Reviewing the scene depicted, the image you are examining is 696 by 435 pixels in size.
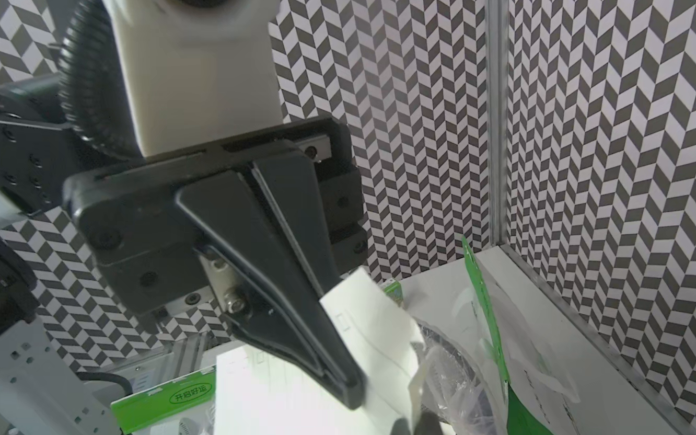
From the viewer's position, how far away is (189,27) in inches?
3.70

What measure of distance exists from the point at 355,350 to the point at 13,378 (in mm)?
460

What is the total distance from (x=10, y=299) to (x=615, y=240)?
70.9 centimetres

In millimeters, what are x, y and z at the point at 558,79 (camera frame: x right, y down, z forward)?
(326, -198, 514)

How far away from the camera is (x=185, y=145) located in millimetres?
136

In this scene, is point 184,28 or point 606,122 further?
point 606,122

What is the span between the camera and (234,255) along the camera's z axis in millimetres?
108

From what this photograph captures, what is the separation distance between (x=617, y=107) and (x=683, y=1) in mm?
122

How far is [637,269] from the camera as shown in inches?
17.24

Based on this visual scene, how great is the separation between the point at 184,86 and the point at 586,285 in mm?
636

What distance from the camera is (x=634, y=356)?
46.9 centimetres

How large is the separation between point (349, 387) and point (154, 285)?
8.5 centimetres

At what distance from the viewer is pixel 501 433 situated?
237mm

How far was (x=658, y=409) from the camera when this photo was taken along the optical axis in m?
0.437

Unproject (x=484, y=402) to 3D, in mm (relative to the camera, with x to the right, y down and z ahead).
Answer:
(105, 133, 254)

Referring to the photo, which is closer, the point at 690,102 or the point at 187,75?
the point at 187,75

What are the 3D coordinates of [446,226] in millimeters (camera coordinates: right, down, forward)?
(238, 21, 808)

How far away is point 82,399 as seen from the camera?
44.9cm

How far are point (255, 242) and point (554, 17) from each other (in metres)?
0.585

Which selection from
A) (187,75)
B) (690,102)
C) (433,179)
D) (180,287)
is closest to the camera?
(187,75)

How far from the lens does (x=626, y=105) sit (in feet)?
1.335

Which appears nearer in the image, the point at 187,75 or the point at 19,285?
the point at 187,75

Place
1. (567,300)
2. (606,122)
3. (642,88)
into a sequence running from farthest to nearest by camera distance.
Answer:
1. (567,300)
2. (606,122)
3. (642,88)
